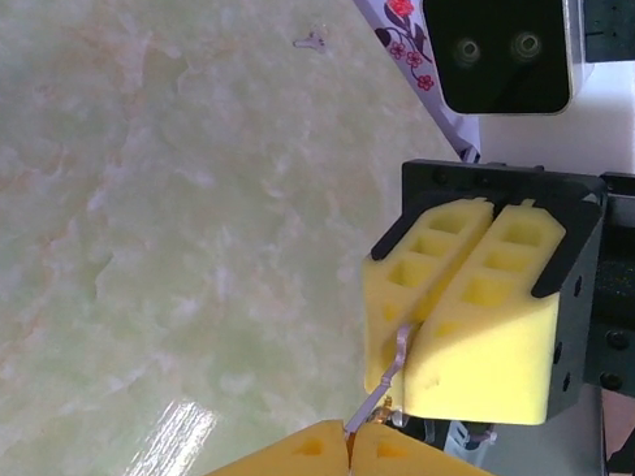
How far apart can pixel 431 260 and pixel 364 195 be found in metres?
0.34

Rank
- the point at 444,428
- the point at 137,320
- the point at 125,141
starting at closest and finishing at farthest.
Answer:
the point at 137,320
the point at 125,141
the point at 444,428

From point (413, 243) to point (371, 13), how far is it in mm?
528

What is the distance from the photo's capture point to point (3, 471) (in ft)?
0.74

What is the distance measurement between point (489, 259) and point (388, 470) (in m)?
0.07

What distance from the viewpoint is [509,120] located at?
0.17 meters

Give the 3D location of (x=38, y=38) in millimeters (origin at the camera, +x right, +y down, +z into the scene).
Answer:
(-158, -113, 301)

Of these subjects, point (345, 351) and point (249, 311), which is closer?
point (249, 311)

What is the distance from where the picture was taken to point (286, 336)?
0.36m

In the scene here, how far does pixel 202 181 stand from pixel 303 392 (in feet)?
0.52

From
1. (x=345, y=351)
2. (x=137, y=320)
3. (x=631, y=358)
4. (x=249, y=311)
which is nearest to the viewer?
(x=631, y=358)

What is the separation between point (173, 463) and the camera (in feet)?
0.91

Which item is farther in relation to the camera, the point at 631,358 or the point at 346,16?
the point at 346,16

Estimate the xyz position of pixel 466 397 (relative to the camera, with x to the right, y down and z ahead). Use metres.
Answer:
(0.034, 0.036, 0.114)

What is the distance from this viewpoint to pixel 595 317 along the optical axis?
0.15m

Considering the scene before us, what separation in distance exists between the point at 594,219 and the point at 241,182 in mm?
277

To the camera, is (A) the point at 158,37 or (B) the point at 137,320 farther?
(A) the point at 158,37

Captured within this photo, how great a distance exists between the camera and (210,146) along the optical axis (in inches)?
14.31

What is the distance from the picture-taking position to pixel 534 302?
0.365 feet

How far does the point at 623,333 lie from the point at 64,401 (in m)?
0.24

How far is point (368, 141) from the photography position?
500 millimetres

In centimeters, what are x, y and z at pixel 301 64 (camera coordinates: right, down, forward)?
(-1.4, -15.5, 46.3)

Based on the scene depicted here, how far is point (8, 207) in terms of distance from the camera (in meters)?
0.26
